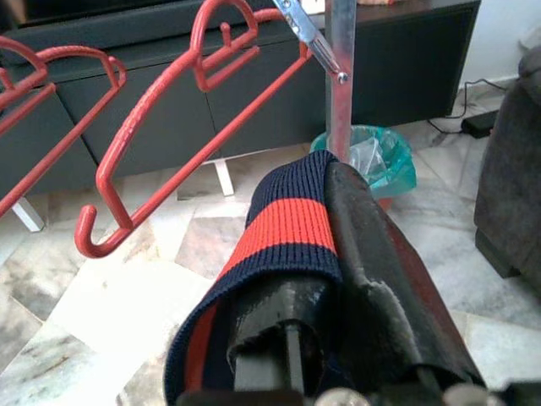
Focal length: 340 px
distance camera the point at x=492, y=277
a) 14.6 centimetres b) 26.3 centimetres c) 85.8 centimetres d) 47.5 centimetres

c

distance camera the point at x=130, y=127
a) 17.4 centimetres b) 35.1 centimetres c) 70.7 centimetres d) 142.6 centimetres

a

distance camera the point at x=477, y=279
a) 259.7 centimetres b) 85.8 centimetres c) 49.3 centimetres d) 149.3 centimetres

b

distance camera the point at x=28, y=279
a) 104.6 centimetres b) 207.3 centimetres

a

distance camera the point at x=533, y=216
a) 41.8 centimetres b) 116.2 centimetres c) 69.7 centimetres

c

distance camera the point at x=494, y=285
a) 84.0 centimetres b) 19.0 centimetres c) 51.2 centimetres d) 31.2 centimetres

a

